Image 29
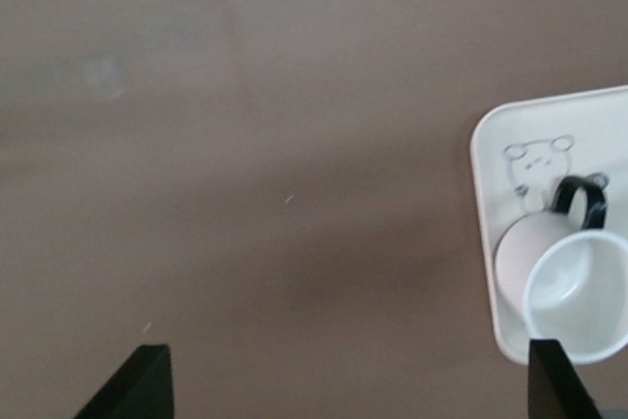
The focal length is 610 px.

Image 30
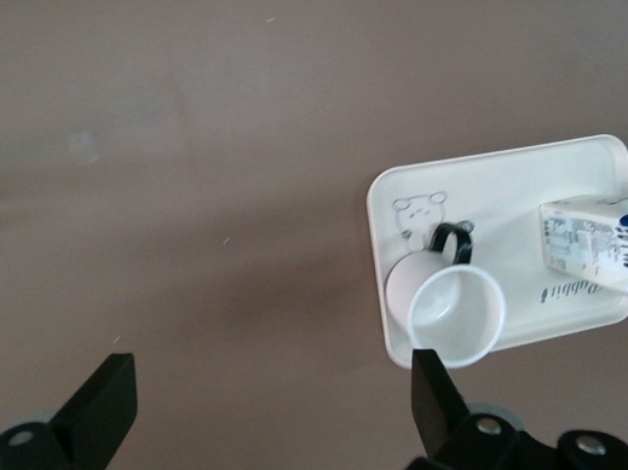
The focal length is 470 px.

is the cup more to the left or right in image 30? right
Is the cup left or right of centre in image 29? right
